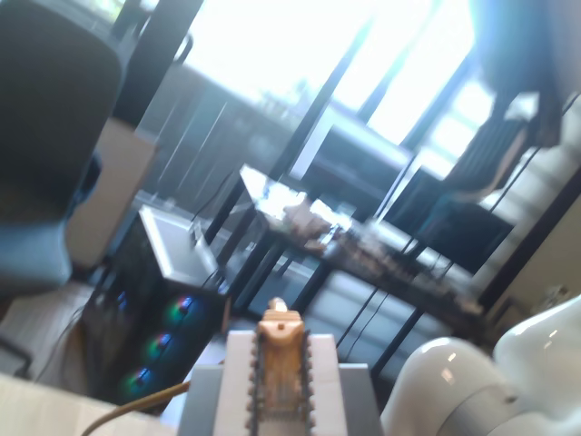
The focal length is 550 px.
Input: depth from camera for the spot at pixel (x=410, y=243)
Output: That's 2.34 m.
Input: depth from camera for the spot at pixel (x=396, y=334)
Output: That's 2.80 m.
Input: depth from camera for the spot at pixel (x=263, y=113)
Output: That's 2.75 m.
Input: depth from camera for the spot at pixel (x=349, y=292)
Output: That's 2.67 m.
